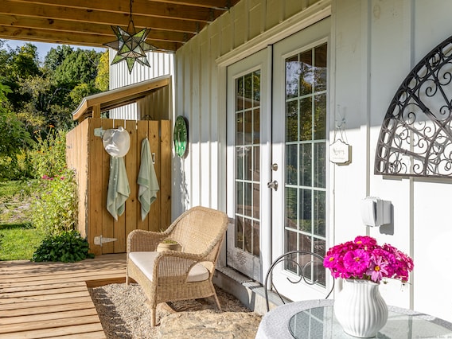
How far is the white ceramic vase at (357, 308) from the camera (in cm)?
163.1
